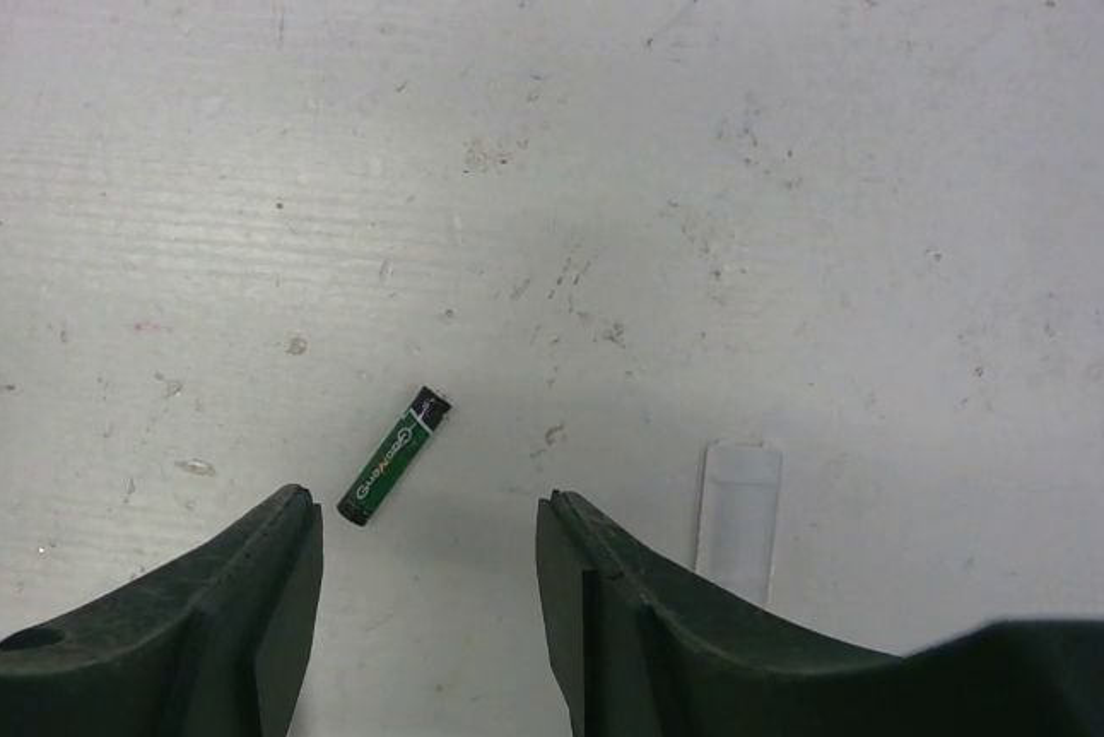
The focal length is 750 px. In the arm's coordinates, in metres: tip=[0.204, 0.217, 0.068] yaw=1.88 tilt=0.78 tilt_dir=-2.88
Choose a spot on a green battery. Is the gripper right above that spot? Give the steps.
Green battery: at (409, 435)
Spot straight below the gripper: (421, 456)
Error right in the image: about -0.003 m
Error up in the image: about 0.006 m
Image right, in the arm's axes = (cos(yaw), sin(yaw)) = (cos(1.88), sin(1.88)) = (-0.304, 0.953)
Image up, in the arm's axes = (-sin(yaw), cos(yaw)) = (-0.953, -0.304)
Move = error right * image right + error up * image up = -0.003 * (-0.304, 0.953) + 0.006 * (-0.953, -0.304) = (-0.005, -0.005) m
Goal = tip + move = (0.204, 0.217) + (-0.005, -0.005) = (0.199, 0.212) m
Distance to move = sqrt((-0.005)^2 + (-0.005)^2) = 0.007 m
Lined up (within 0.02 m)? 0.007 < 0.02, so yes
